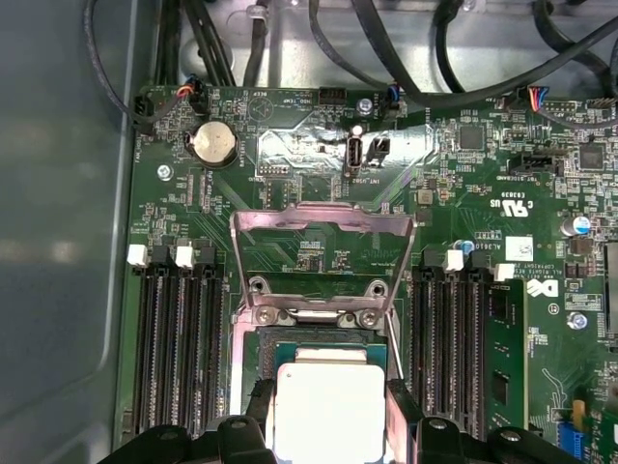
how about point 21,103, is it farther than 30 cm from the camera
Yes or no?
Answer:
no
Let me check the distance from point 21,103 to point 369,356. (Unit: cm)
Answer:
That's roughly 14.9 cm.
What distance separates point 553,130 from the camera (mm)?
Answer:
Approximately 184 mm.
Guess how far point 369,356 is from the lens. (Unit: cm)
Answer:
Roughly 15.7 cm from the viewpoint.
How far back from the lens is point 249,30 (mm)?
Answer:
It's roughly 207 mm from the lens.
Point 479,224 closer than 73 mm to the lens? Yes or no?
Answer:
no
